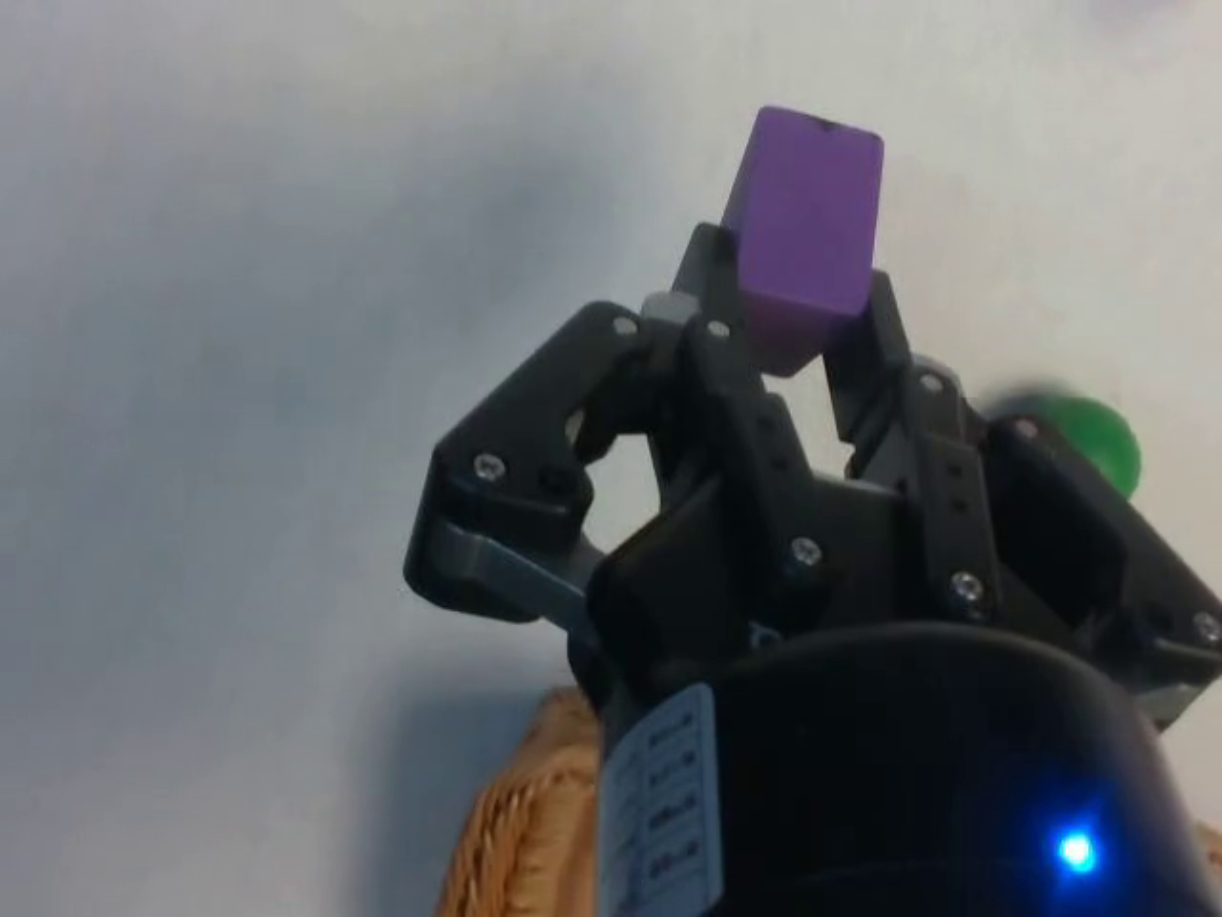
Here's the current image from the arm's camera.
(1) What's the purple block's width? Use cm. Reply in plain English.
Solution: The purple block measures 2.5 cm across.
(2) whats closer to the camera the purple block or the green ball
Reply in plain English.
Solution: Of the purple block and the green ball, the lower depth value goes to the purple block.
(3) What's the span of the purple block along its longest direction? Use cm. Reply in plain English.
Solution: The real-world length of the purple block comes to approximately 4.9 cm.
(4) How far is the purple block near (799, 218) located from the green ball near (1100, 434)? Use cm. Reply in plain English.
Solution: The real-world distance between the purple block near (799, 218) and the green ball near (1100, 434) is approximately 19.4 cm.
